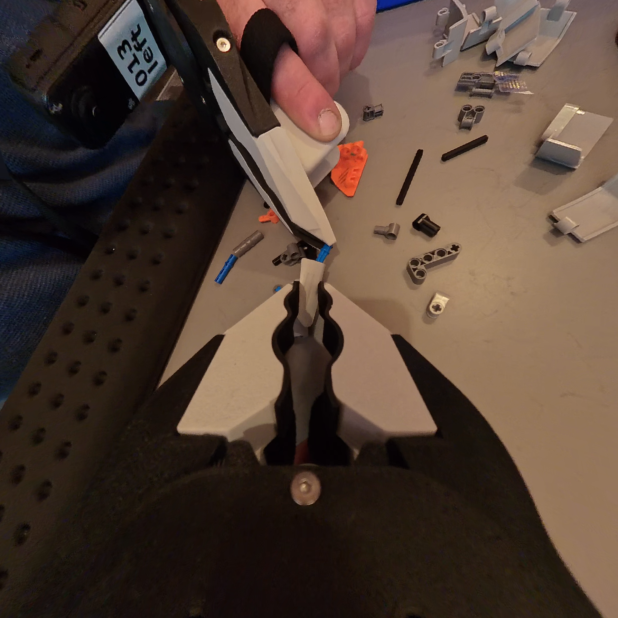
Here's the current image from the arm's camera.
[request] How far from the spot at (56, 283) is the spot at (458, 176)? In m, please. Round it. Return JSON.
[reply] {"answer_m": 0.31}
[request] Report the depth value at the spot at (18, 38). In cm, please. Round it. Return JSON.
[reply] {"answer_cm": 16}
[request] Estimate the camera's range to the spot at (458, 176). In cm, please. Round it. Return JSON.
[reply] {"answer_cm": 18}
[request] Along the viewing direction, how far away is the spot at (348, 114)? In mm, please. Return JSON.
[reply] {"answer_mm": 218}
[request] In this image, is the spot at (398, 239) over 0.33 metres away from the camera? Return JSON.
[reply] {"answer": false}
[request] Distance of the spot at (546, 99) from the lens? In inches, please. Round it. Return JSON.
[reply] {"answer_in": 7}
